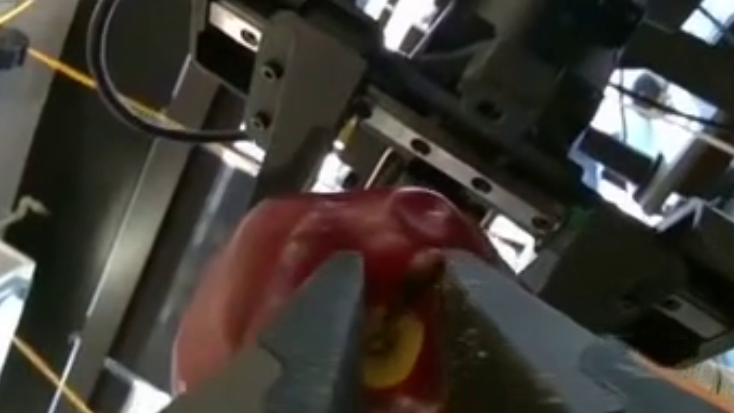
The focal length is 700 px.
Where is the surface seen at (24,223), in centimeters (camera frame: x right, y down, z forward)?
(-186.6, 9.4, 372.9)

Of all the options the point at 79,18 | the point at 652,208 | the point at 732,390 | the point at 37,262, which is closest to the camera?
the point at 732,390

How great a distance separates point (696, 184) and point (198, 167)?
291.6cm

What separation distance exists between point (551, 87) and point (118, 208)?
3.655 metres

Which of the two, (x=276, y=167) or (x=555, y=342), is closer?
(x=555, y=342)

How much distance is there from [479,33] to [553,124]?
0.034 m

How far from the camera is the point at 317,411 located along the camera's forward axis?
6.1 cm

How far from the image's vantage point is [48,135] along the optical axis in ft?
11.602

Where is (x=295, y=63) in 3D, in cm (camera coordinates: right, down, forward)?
(-1.9, -3.8, 18.1)

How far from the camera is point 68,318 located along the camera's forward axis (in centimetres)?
385.7

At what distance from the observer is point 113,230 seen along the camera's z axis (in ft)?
11.942

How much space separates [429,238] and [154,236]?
3.675m

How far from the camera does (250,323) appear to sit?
0.357 ft

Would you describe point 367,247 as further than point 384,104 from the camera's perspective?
No

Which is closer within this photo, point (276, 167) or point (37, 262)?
point (276, 167)

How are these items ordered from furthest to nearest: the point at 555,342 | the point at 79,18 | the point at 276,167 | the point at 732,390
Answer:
1. the point at 79,18
2. the point at 732,390
3. the point at 276,167
4. the point at 555,342

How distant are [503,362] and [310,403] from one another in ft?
0.080

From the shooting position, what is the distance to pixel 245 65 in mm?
227

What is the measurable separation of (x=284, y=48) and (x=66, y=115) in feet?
11.995

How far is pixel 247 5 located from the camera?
0.664 feet

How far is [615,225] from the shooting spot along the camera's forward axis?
0.185 metres

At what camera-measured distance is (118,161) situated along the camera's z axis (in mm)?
3509

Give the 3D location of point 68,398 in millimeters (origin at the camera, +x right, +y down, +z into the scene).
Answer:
(-1713, 1099, 3994)
